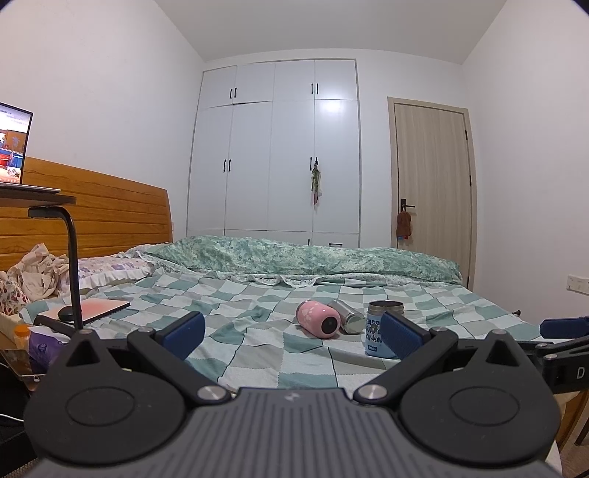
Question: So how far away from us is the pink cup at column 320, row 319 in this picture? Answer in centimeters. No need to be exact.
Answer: 64 cm

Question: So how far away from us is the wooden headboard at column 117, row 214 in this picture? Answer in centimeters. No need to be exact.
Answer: 155 cm

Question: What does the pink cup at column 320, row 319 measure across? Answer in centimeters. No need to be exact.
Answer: 8 cm

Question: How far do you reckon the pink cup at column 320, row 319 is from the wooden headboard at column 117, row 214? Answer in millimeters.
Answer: 1578 mm

